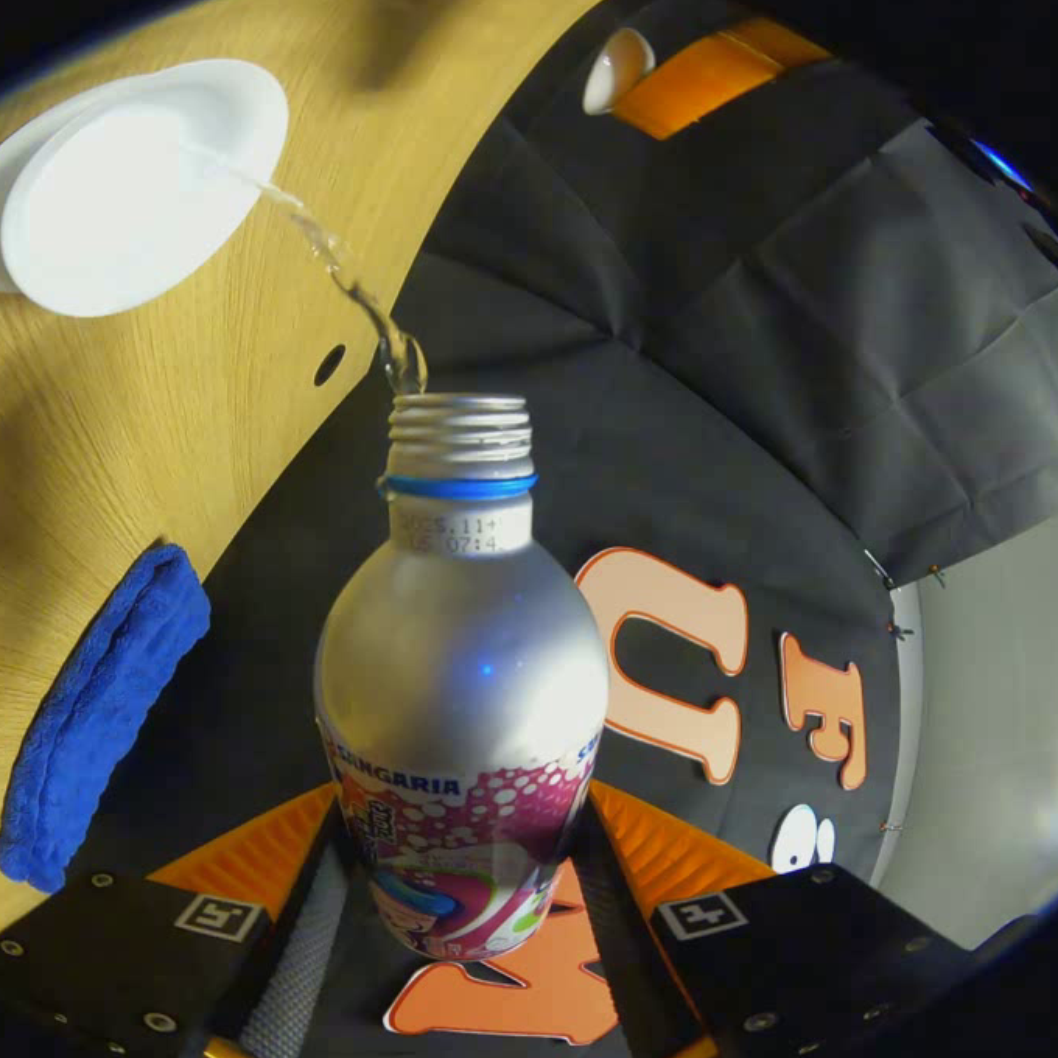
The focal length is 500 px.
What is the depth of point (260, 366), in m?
0.339
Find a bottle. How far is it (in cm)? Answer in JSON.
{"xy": [459, 677], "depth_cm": 8.2}
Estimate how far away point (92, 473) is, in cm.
20.7
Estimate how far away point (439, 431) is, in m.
0.084
